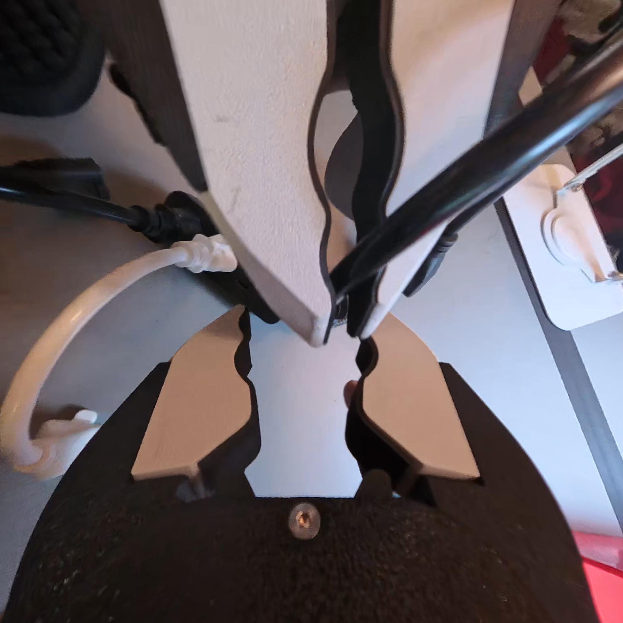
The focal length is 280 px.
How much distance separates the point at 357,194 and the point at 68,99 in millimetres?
281

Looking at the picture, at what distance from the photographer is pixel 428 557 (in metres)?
0.044

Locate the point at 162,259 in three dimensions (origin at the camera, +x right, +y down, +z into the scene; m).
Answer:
(-0.073, -0.025, 0.137)

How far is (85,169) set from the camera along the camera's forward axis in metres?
0.191

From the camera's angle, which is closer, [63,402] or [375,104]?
[375,104]

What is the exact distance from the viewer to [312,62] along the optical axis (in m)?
0.051

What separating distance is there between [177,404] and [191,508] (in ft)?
0.098

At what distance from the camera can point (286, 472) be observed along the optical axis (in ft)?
0.705

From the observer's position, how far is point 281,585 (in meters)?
0.041

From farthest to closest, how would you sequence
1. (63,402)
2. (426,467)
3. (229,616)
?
(63,402), (426,467), (229,616)

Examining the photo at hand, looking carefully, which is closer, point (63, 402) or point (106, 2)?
point (106, 2)

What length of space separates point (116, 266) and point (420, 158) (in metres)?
0.227

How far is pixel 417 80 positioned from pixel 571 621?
0.309 ft

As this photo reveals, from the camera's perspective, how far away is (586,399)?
33.5 cm

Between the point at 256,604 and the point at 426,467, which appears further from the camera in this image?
the point at 426,467

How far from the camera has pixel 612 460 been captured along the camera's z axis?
0.325 metres

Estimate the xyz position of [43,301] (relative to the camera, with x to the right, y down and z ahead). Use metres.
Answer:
(-0.185, -0.007, 0.192)

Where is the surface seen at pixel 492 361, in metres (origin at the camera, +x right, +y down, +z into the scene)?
(0.196, 0.054, 0.304)

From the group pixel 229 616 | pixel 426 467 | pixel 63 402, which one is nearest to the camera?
pixel 229 616

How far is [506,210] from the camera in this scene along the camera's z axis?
0.366 m

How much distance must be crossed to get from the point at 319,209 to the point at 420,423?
0.057 metres

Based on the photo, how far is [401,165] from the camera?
0.209 feet

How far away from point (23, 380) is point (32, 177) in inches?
5.98
